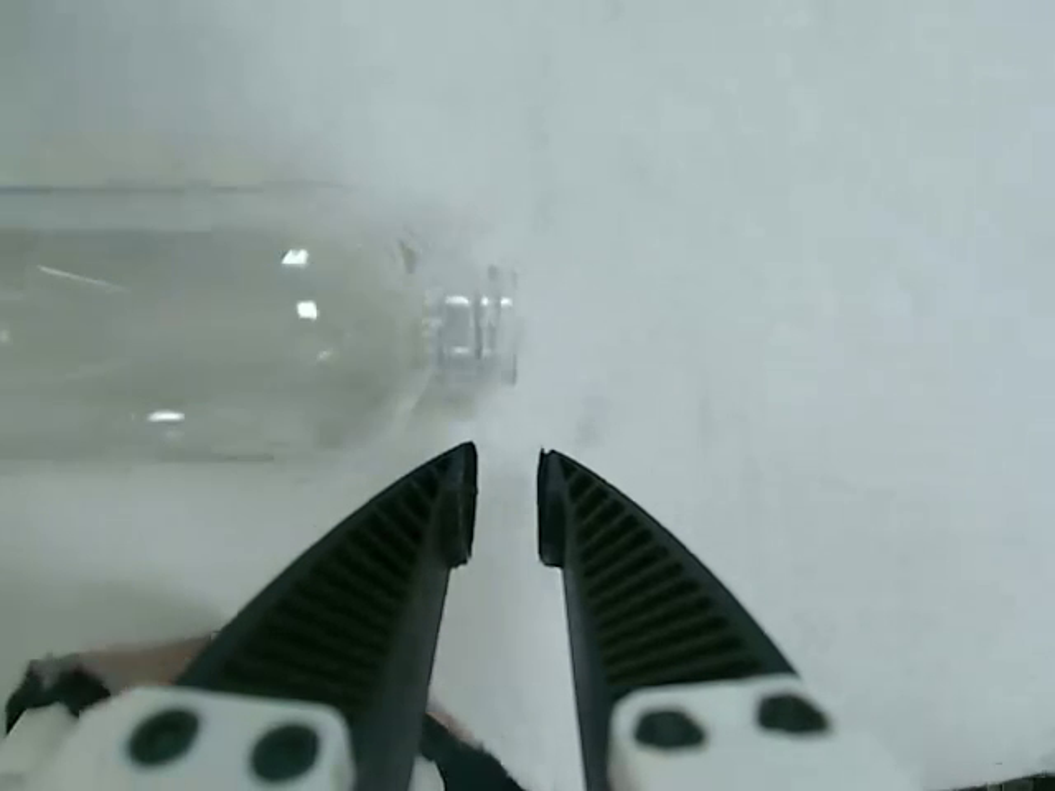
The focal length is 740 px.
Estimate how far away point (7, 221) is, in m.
0.145
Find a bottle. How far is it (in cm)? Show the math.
Location: (266, 322)
Opposite edges: (258, 190), (258, 458)
Apparent size = 458 - 190 = 268 px
True size ≈ 5.7 cm
Depth = focal length * true size / apparent size = 740 * 5.7 / 268 = 15.7 cm
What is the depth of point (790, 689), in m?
0.081
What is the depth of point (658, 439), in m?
0.161
